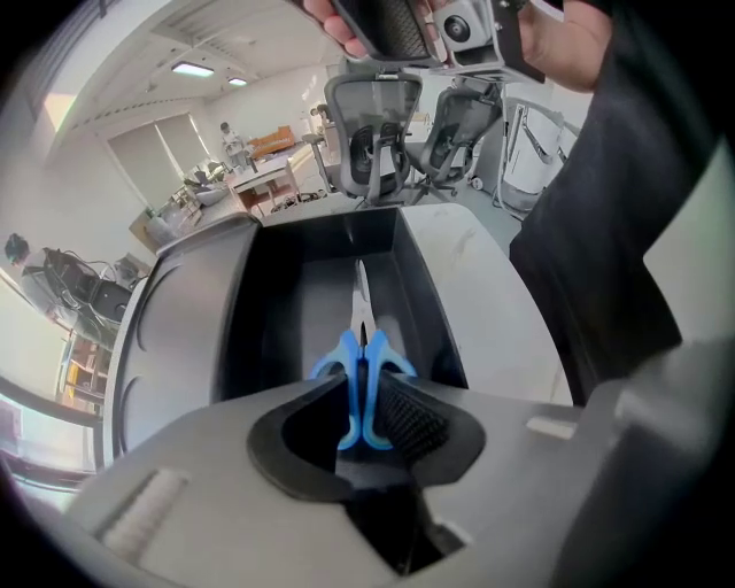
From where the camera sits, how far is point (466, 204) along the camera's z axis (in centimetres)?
143.3

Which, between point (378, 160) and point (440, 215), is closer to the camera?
point (440, 215)

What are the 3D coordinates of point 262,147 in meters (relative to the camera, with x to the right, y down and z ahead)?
(-3.332, -4.782, 4.316)

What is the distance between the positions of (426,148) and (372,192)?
50.8 centimetres

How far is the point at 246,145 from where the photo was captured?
13.296ft

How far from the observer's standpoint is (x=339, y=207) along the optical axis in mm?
1693

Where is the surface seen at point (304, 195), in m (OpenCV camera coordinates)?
(-0.821, -1.359, 2.237)

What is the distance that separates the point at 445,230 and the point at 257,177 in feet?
6.110

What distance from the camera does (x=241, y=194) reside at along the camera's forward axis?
1463 mm

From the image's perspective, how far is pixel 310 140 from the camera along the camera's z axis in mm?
788

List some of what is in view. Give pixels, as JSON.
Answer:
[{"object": "open black box", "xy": [260, 309]}, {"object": "scissors", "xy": [362, 365]}]

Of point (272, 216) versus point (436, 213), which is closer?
point (436, 213)

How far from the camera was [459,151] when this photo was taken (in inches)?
33.80

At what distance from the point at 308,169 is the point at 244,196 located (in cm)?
217.7

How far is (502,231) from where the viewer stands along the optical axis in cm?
123.2

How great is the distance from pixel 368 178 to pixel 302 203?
4.265 feet

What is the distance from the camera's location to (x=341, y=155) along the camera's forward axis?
0.765m

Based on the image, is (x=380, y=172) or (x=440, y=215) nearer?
(x=440, y=215)
